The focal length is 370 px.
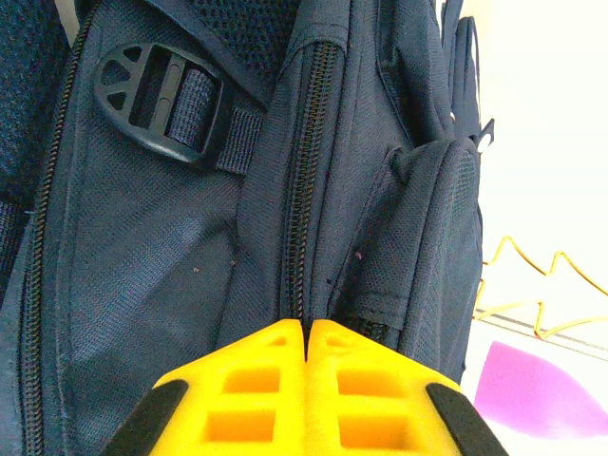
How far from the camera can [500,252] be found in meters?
0.46

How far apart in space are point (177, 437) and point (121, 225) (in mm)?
90

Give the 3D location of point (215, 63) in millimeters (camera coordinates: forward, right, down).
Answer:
(129, -30, -57)

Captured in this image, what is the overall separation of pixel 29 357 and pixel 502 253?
0.48m

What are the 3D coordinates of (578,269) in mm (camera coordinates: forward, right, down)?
(422, 316, 49)

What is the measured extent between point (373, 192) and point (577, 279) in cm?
41.9

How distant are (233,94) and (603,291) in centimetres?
45.2

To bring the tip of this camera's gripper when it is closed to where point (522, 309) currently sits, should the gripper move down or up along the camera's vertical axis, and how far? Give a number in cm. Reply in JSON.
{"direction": "down", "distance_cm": 6.0}

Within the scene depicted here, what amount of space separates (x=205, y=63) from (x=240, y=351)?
0.10 metres

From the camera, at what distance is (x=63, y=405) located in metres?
0.12

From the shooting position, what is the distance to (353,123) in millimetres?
107

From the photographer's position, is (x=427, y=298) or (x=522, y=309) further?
(x=522, y=309)

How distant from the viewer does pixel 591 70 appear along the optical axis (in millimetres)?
346

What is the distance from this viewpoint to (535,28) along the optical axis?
1.124 feet

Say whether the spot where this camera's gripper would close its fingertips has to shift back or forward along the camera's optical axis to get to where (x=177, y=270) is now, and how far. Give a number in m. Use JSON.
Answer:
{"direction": "forward", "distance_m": 0.034}

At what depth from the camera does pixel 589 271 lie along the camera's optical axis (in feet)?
1.44

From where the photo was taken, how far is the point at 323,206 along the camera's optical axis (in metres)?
0.10

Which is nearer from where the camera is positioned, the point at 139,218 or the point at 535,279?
the point at 139,218

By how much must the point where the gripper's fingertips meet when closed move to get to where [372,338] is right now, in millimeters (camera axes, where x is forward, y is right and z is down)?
(5, 18, 1)

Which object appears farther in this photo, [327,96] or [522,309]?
[522,309]

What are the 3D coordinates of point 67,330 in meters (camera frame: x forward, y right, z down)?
(0.115, -0.073, 0.032)

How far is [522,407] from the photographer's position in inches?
14.32

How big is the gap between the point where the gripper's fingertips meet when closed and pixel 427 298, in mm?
34

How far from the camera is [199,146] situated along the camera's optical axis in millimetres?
125

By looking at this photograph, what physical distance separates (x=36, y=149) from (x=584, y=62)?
43.5cm

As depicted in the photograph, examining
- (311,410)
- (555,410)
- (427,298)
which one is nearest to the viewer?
(311,410)

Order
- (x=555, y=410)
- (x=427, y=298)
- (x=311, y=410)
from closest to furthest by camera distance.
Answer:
1. (x=311, y=410)
2. (x=427, y=298)
3. (x=555, y=410)
